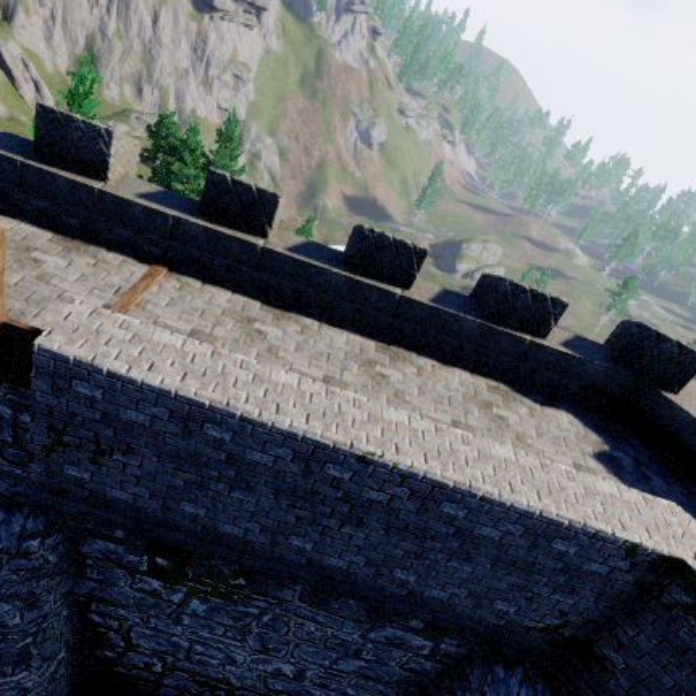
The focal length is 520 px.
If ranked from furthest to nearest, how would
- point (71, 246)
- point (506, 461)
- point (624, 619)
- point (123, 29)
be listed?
point (123, 29)
point (71, 246)
point (624, 619)
point (506, 461)

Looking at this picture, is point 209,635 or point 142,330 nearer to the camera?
point 142,330

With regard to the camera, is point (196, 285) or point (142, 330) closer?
point (142, 330)

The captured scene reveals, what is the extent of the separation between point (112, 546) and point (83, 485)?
82.8 inches

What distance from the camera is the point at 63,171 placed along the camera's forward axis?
8659 mm

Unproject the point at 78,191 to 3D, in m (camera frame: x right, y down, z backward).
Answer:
(-4.70, -2.75, -8.70)

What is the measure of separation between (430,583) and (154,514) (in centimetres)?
391

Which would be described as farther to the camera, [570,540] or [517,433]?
[517,433]

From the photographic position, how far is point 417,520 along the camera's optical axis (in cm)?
673

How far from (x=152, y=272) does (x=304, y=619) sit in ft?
21.5

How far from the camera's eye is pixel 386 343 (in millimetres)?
10089

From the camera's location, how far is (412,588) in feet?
24.8

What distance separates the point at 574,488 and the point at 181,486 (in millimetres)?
5101

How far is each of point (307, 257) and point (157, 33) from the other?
275ft

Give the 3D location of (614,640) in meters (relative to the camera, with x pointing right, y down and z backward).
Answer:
(3.67, 4.00, -7.57)

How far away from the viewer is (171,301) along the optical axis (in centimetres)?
870

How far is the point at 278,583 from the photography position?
341 inches

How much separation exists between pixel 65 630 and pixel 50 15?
275 feet

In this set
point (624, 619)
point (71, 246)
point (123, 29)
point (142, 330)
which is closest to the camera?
point (142, 330)

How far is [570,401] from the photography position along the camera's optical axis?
10815mm

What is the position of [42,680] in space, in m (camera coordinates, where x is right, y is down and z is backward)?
(-5.24, 5.67, -9.23)

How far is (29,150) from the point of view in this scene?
881cm

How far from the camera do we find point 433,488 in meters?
6.38
